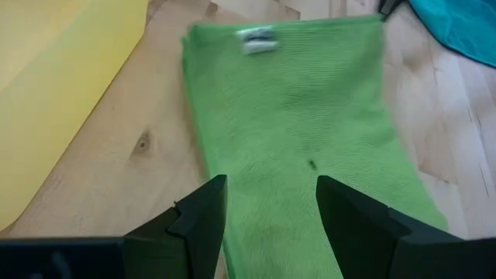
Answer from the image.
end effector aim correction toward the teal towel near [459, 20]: Right: 29 centimetres and up: 10 centimetres
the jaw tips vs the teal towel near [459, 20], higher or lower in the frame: Lower
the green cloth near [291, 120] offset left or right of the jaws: Right: 2 centimetres
